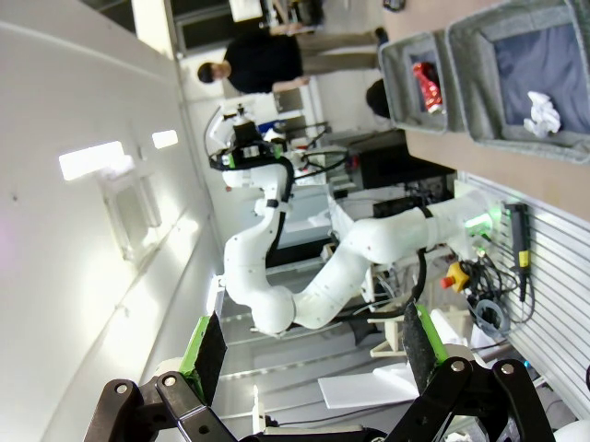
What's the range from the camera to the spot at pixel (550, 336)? 24.7 inches.
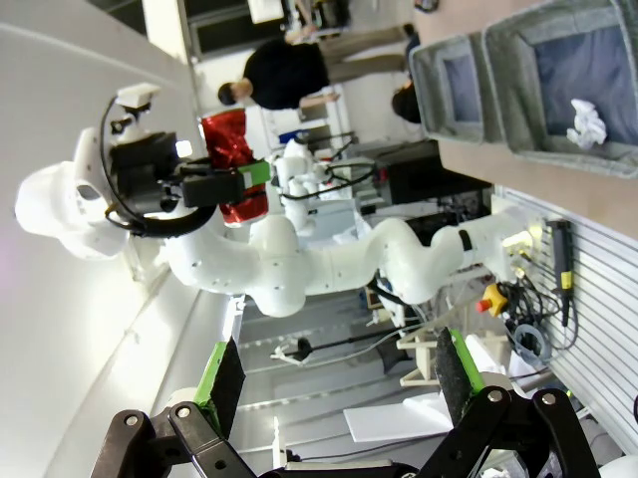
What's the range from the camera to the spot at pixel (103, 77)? 105.4 inches.
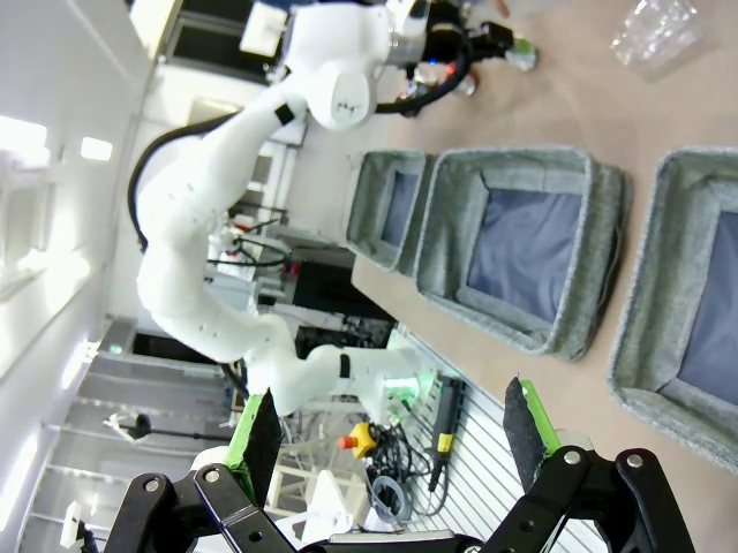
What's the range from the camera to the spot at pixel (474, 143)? 26.8 inches.
